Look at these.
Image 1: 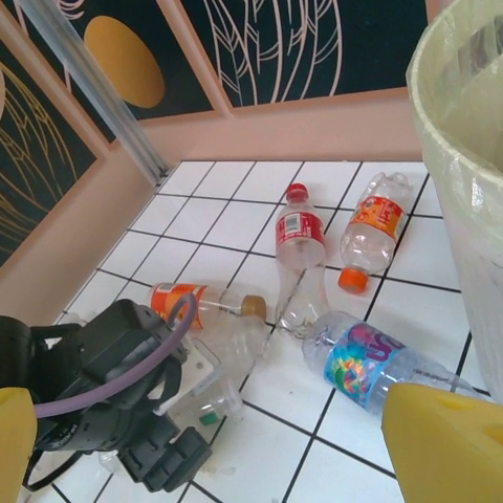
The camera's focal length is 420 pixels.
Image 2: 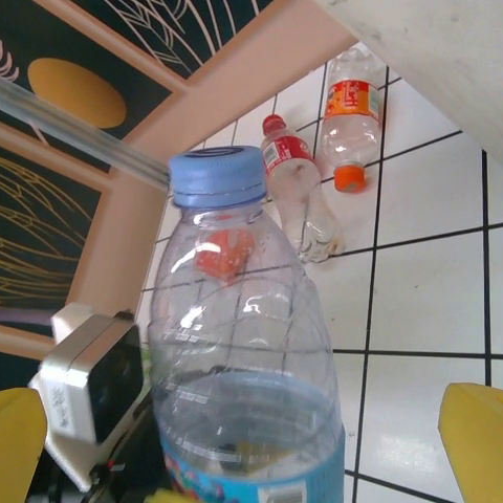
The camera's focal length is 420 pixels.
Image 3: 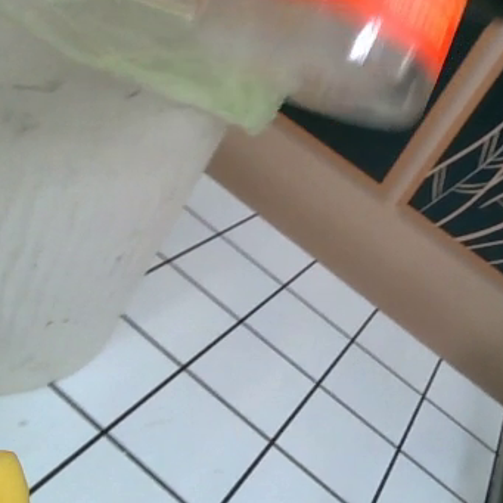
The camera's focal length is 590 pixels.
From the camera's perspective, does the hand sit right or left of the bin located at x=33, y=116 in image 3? right
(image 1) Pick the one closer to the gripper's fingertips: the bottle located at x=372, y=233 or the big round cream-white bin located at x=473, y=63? the big round cream-white bin
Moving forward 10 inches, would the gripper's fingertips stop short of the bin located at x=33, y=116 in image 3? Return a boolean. false
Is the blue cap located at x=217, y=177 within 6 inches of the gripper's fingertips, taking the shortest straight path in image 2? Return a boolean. true
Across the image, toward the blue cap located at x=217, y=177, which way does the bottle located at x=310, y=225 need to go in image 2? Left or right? left
